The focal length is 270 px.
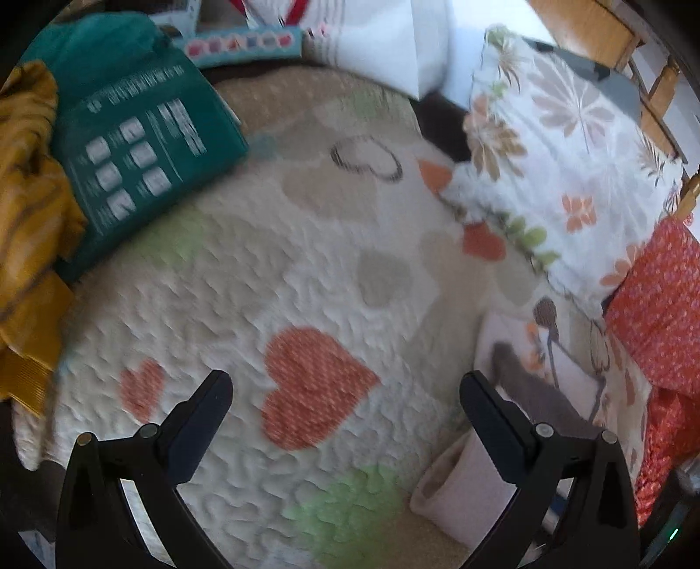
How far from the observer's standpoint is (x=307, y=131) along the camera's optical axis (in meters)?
0.335

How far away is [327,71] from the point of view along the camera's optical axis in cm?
35.8

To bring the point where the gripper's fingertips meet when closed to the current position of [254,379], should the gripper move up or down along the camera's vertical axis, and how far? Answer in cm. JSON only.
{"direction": "down", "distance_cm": 2.6}

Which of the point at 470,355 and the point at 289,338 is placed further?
the point at 470,355

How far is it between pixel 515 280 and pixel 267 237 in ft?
1.088

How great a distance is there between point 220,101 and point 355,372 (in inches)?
11.98

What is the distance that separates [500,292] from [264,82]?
0.437 m

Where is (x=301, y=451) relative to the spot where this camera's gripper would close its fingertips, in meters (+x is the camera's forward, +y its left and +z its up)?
(0.029, 0.031, -0.074)

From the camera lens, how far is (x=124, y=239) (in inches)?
6.99

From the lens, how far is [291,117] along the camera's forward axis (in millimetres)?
324

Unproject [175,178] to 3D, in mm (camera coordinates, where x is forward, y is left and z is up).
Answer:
(194, 157, 105)

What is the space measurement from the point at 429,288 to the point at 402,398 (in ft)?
0.394

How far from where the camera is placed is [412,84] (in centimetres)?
38.8

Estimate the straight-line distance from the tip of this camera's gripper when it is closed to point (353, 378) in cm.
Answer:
7.5

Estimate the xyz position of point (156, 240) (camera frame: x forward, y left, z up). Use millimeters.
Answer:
(192, 168, 47)

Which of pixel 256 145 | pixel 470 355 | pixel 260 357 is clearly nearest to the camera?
pixel 260 357

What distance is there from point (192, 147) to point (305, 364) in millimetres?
227

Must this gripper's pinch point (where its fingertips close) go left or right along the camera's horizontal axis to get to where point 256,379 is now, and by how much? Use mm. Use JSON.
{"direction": "left", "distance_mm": 63}

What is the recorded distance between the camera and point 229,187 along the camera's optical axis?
0.804ft

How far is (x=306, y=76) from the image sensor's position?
1.084ft

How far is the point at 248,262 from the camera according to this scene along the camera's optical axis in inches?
8.42

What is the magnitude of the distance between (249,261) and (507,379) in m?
0.284

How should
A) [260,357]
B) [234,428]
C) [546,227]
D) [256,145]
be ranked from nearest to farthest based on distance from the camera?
[234,428] < [260,357] < [256,145] < [546,227]

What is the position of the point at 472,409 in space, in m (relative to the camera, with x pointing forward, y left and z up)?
(0.093, -0.051, -0.047)

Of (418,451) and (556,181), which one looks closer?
(418,451)

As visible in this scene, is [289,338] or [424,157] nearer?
[289,338]

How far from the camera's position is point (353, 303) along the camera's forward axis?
0.233 m
